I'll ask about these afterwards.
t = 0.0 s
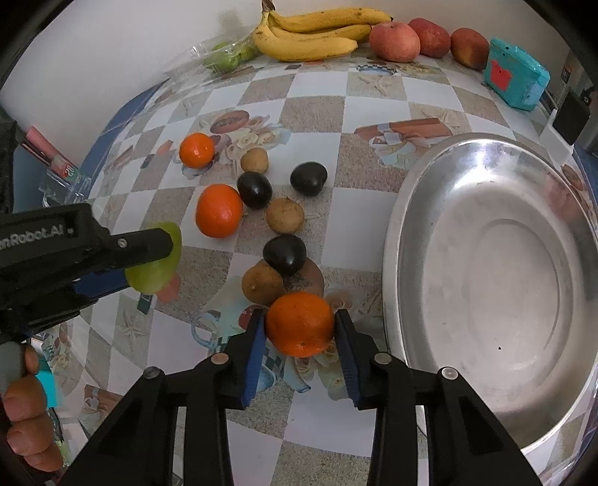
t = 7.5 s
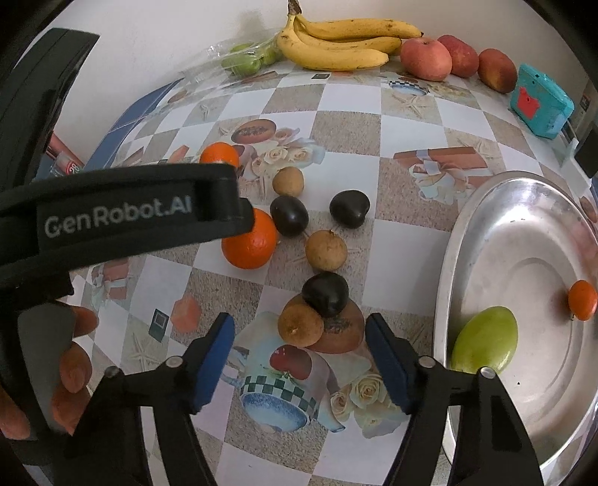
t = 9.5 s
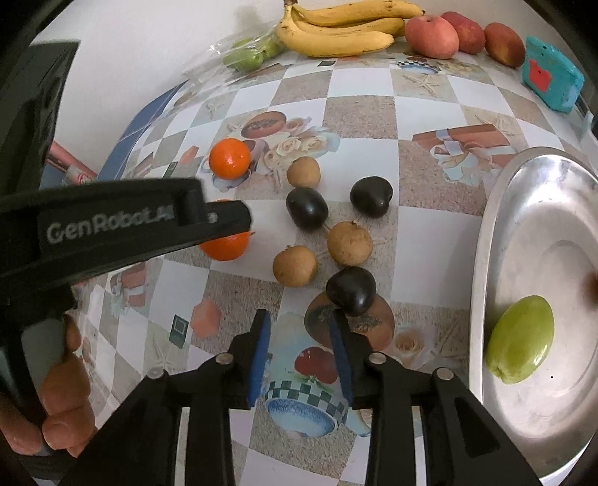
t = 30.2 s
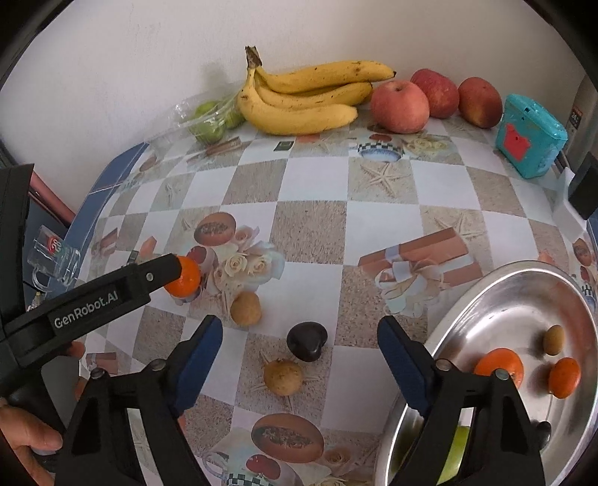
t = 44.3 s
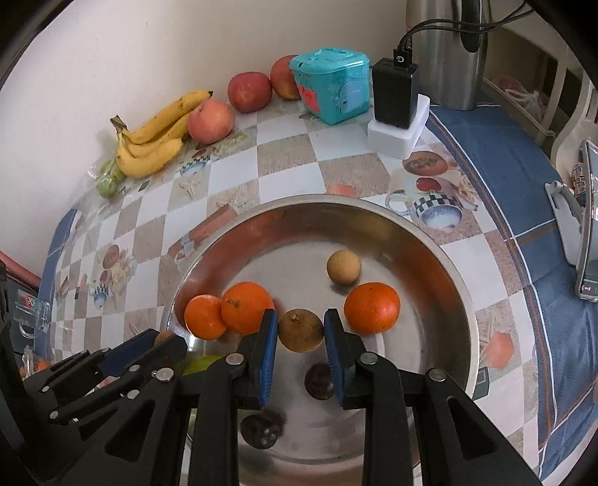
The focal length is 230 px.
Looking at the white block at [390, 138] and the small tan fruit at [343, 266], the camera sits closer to the small tan fruit.
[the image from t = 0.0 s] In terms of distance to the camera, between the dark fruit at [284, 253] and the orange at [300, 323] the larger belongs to the dark fruit.
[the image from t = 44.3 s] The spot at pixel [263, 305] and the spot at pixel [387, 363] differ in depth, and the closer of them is the spot at pixel [387, 363].
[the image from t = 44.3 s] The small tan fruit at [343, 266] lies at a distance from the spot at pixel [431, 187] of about 4.9 inches.
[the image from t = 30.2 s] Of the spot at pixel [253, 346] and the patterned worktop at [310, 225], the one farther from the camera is the patterned worktop at [310, 225].
